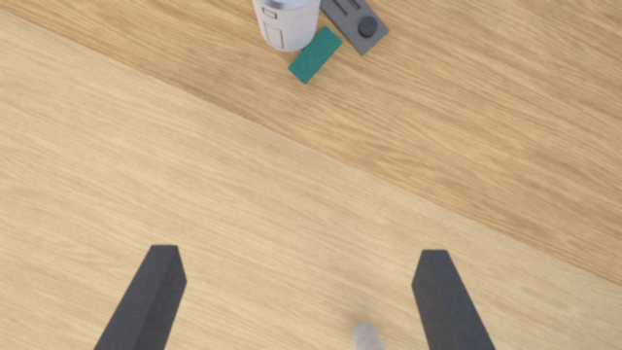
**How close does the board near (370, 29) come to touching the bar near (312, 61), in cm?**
Around 0.8 cm.

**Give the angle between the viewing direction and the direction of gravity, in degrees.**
Around 3°.

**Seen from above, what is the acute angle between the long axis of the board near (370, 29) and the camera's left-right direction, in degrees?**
Around 48°.

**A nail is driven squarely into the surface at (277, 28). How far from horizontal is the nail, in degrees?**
Around 0°.

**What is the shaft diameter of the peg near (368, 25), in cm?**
Around 2.1 cm.

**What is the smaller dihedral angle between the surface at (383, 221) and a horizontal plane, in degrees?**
Around 0°.

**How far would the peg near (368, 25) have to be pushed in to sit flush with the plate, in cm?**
Around 1.1 cm.

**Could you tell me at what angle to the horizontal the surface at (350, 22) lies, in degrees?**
Around 0°.

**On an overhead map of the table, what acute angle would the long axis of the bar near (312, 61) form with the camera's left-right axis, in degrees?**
Around 48°.

